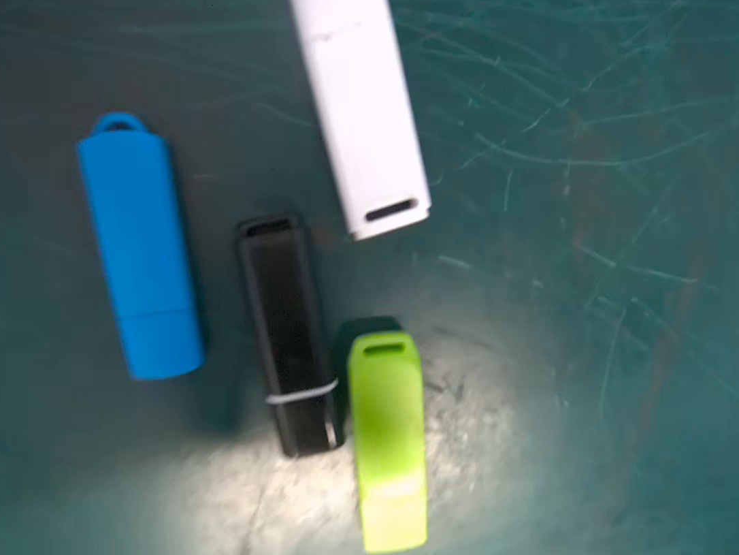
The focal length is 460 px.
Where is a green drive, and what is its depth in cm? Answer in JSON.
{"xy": [389, 443], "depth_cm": 11.9}
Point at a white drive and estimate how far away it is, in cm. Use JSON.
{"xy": [355, 75], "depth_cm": 10.1}
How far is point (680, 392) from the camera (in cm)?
13.3
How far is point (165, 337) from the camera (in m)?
0.109
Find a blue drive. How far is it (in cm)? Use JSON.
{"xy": [140, 246], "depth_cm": 10.4}
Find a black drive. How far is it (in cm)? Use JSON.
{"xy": [290, 337], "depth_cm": 11.2}
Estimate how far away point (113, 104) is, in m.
0.101
